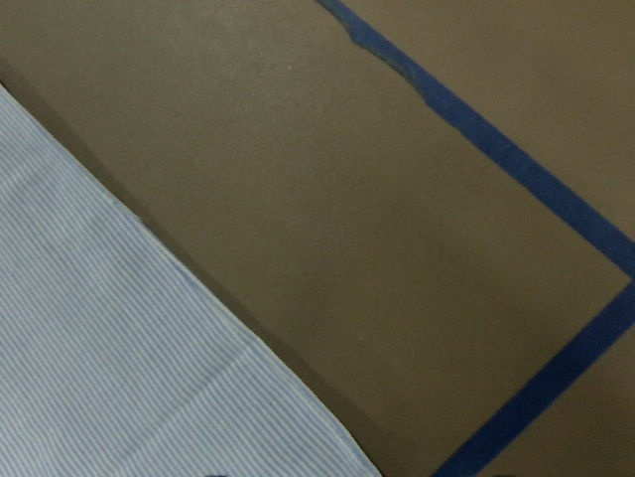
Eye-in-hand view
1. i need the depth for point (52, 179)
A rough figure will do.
Roughly 21 centimeters.
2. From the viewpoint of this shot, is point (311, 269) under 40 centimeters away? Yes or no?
Yes.
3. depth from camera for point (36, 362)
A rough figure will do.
Roughly 20 centimeters.
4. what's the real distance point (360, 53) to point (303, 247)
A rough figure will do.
Roughly 8 centimeters.
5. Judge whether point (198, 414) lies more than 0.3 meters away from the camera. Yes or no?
No.
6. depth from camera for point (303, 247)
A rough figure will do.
Roughly 18 centimeters.
